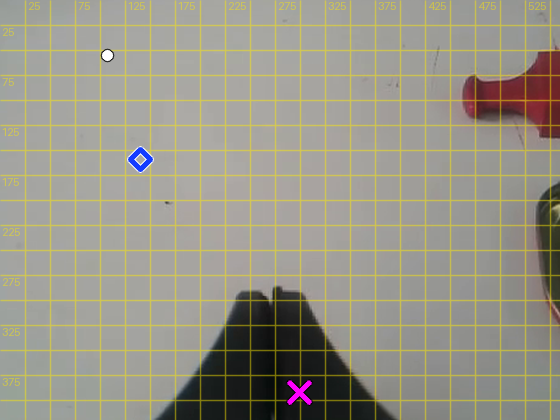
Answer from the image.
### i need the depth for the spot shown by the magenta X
approximately 3.2 in

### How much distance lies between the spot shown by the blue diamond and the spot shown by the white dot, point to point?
approximately 3.8 in

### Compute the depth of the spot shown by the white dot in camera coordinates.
approximately 14.4 in

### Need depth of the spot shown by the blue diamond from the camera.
approximately 12.1 in

